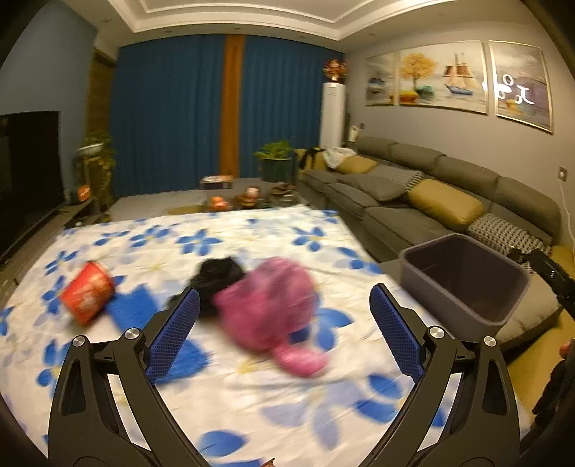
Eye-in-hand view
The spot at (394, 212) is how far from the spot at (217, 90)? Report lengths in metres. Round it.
Best guess: 2.72 metres.
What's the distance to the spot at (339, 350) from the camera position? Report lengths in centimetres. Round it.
Looks like 22 centimetres.
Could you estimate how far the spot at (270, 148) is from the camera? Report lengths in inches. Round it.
It's roughly 54 inches from the lens.
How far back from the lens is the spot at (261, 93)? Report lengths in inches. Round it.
Approximately 107 inches.
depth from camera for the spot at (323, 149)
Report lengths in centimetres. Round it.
The depth is 273 centimetres.
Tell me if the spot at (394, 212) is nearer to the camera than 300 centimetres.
yes
